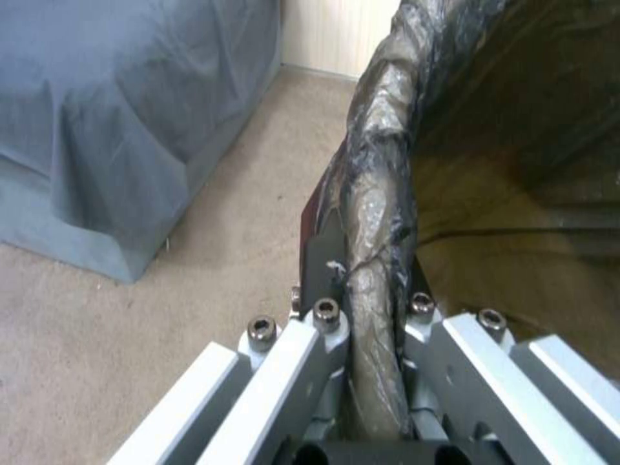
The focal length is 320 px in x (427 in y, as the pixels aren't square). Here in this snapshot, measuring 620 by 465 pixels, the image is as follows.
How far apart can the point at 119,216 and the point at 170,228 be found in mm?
188

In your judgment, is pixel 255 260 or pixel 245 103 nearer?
pixel 255 260

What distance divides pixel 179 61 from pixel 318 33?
63.9 centimetres

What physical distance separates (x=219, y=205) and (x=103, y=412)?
34.5cm

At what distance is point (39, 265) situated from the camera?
1.847 ft

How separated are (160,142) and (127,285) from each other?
22.0 centimetres

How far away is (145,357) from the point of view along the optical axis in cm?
47.1

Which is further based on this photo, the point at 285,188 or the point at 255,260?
the point at 285,188

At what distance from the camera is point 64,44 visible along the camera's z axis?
1.198 ft

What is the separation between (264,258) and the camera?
1.939ft

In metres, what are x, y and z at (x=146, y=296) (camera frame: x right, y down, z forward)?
(-0.277, 0.072, 0.533)

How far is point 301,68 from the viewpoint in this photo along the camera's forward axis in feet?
3.495

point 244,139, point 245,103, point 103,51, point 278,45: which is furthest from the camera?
point 278,45

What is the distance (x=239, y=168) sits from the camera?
748 mm

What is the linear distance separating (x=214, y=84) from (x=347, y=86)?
56.0 cm

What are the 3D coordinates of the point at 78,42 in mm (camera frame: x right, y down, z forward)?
(-276, -174, 373)

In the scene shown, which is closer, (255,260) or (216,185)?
(255,260)

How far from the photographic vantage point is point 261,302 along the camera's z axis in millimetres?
533

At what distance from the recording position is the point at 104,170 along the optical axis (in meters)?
0.387

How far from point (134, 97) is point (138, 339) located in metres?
0.270

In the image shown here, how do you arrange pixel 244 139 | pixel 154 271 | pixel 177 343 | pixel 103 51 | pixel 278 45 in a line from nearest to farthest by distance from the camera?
pixel 103 51 → pixel 177 343 → pixel 154 271 → pixel 244 139 → pixel 278 45

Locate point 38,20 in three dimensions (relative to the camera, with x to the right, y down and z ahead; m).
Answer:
(-0.350, -0.210, 0.404)

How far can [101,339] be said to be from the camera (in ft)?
1.594
